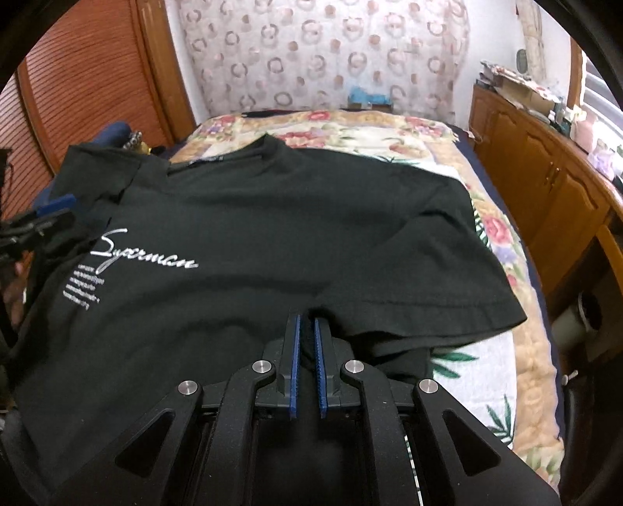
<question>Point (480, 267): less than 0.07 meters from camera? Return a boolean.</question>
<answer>False</answer>
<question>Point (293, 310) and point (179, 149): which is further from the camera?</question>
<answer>point (179, 149)</answer>
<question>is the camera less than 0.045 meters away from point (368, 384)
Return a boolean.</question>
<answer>False</answer>
